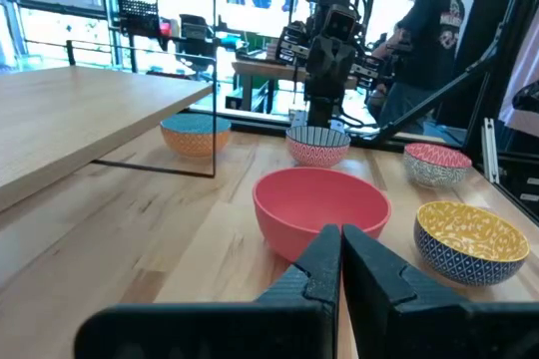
estimated depth of the red bowl at pixel (322, 208)	0.422 m
